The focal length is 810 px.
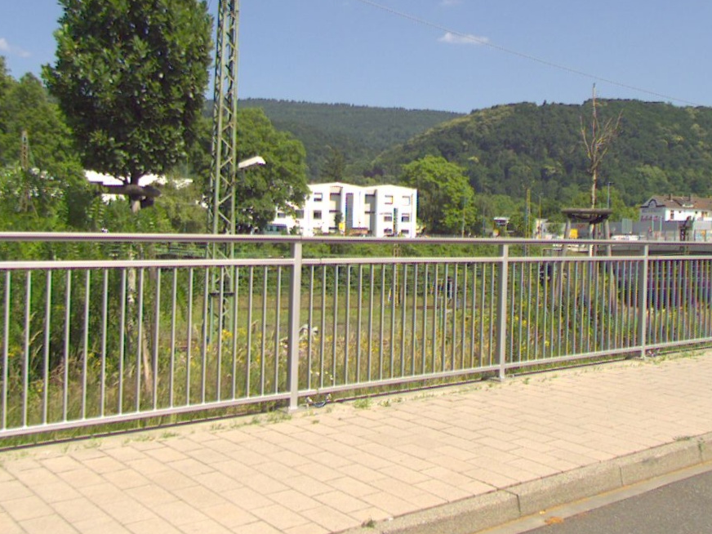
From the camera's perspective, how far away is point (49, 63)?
7200mm

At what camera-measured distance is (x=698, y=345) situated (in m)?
10.4

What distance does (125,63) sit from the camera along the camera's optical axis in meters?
6.94

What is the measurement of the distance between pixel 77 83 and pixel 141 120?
676 millimetres

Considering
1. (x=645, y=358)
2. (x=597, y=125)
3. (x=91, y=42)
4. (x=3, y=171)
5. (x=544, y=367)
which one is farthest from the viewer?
(x=597, y=125)

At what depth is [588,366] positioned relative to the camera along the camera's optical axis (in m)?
8.67

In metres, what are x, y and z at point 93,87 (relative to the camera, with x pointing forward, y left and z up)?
(7.17, 2.38, 1.56)

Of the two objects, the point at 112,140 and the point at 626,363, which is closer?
the point at 112,140

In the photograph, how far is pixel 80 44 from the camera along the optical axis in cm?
703

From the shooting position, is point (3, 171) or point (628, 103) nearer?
point (3, 171)

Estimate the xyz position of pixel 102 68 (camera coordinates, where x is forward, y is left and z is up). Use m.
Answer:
(7.32, 2.35, 1.77)

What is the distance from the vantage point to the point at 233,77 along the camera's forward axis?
22.5 meters

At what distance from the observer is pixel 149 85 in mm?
7034

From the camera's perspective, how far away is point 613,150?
11792 mm

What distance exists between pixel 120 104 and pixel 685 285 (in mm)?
6789

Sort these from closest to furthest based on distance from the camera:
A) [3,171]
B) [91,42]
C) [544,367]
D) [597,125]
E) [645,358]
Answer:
[91,42], [3,171], [544,367], [645,358], [597,125]

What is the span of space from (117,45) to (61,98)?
69cm

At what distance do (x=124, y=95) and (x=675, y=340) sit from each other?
24.5 feet

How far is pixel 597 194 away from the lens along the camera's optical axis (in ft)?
39.2

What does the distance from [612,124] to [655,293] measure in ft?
10.6

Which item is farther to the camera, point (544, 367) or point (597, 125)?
point (597, 125)

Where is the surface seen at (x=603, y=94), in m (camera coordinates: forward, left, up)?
(11.73, -3.52, 2.38)

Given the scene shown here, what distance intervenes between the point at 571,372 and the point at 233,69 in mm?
16604
